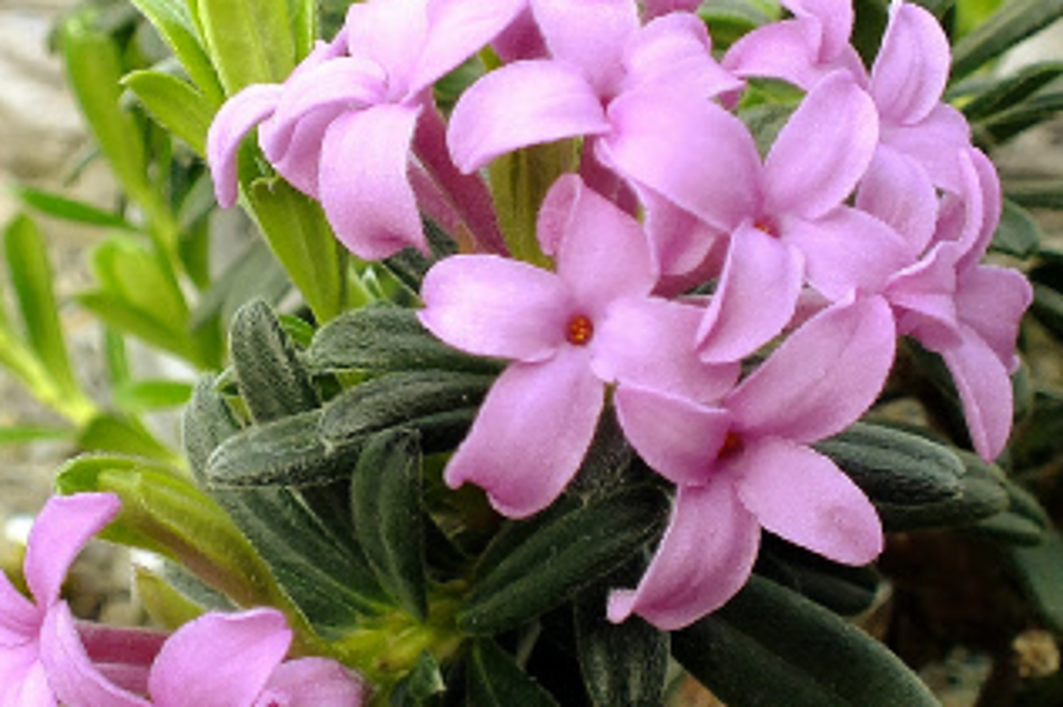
Depth of the pale pink petal near (819, 376) from the viewer?
[1] 26 cm
[2] 13 cm
2
